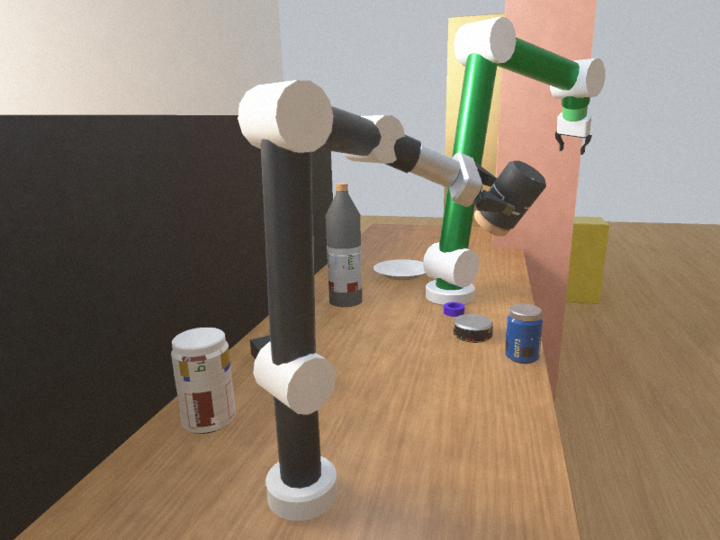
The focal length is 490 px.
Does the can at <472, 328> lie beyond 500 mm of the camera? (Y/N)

Y

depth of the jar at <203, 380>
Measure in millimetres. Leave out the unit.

740

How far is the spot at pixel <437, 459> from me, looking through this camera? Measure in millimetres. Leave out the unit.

700

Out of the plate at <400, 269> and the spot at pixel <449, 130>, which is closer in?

plate at <400, 269>

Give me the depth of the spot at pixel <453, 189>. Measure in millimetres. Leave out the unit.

759

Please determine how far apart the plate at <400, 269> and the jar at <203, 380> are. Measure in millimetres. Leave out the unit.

917

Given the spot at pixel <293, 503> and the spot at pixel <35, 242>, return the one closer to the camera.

spot at pixel <293, 503>

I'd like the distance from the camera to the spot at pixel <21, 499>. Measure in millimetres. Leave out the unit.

805

